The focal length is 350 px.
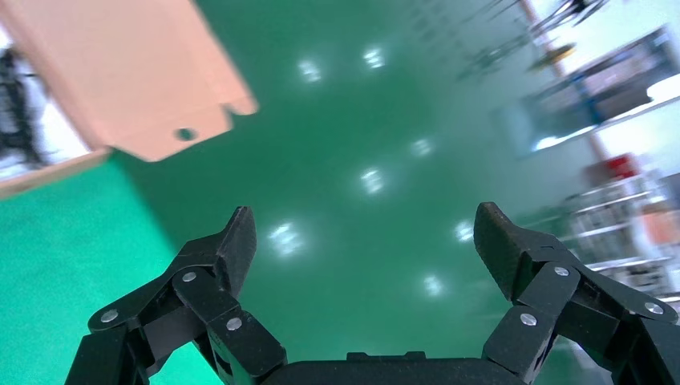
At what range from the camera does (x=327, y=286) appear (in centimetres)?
54.7

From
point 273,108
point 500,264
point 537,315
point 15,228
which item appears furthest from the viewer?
point 273,108

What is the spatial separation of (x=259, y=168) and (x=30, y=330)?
31.2cm

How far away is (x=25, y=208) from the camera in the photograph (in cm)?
36.8

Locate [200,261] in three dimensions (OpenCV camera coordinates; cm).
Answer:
(-4.4, 2.0, 10.7)

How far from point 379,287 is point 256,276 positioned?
22.9 cm

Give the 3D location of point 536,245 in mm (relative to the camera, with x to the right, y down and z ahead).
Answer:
(64, 16, 115)

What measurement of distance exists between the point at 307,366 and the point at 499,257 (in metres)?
0.088

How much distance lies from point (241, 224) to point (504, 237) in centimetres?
9.6

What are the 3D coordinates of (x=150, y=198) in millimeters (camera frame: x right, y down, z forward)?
(-246, 3, 447)

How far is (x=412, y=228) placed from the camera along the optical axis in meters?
0.713

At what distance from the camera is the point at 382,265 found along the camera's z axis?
24.72 inches

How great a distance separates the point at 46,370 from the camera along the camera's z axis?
13.47 inches

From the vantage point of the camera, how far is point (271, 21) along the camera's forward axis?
0.616 m

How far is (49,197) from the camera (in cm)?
38.4

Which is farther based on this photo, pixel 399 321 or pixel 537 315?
pixel 399 321

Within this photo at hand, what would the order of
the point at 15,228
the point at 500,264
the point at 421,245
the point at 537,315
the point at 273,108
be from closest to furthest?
the point at 537,315 < the point at 500,264 < the point at 15,228 < the point at 273,108 < the point at 421,245

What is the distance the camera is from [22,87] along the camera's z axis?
0.394 metres

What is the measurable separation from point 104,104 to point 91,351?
1.391ft

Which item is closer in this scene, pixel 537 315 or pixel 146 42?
pixel 537 315

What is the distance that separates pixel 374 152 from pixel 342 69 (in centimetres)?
18.3

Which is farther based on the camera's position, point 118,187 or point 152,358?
point 118,187

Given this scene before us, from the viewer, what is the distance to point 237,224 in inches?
5.09
